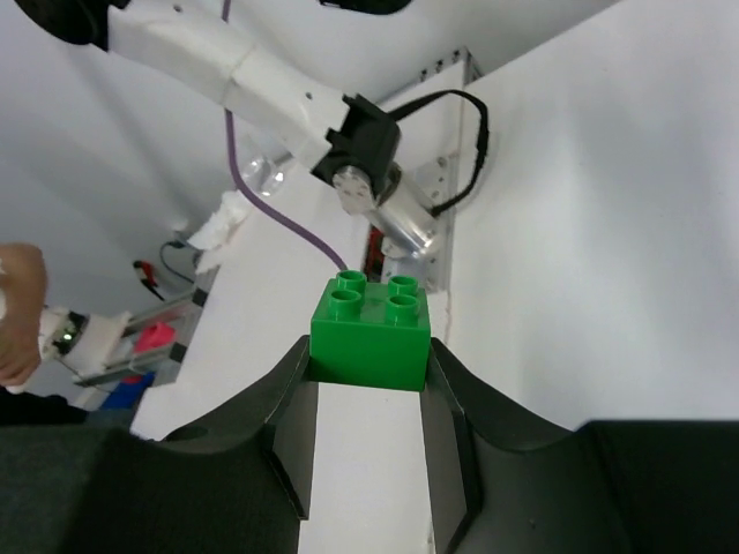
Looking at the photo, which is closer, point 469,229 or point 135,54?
point 135,54

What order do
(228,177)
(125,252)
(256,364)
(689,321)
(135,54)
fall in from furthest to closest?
(125,252) → (228,177) → (256,364) → (135,54) → (689,321)

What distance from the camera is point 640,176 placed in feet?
1.268

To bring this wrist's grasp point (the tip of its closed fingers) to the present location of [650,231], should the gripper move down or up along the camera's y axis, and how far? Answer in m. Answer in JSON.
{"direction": "up", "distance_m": 0.062}

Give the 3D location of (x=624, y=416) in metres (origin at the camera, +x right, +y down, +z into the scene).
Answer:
(0.166, 0.090, 0.303)

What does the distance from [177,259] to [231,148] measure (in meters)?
0.982

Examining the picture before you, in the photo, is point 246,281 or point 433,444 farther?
point 246,281

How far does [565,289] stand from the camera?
0.380 meters

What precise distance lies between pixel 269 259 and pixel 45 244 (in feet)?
3.857

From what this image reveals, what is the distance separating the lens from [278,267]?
2.321 feet

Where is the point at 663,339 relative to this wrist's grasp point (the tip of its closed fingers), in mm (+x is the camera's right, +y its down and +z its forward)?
(200, 18, 162)

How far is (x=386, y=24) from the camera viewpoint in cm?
69.1

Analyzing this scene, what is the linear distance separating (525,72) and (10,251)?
0.941 m

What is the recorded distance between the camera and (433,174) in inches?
22.13

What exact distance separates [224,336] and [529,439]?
2.273ft

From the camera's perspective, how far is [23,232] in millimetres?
1428

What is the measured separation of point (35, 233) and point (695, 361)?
1.739m

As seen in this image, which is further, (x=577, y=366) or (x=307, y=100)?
(x=307, y=100)

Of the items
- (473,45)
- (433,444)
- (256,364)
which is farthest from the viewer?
(473,45)

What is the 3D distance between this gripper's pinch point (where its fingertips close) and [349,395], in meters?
0.335

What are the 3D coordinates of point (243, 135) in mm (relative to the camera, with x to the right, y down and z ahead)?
(-260, -284, 873)

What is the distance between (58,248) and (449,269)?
1524 mm

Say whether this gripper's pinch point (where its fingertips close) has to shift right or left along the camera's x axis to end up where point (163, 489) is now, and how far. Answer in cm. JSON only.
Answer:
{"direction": "left", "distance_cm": 1.8}

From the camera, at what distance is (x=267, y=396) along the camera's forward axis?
0.094m

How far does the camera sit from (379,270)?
0.547 metres

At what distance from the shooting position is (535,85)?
539 mm

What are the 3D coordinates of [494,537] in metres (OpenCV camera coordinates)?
(0.017, 0.037, 0.065)
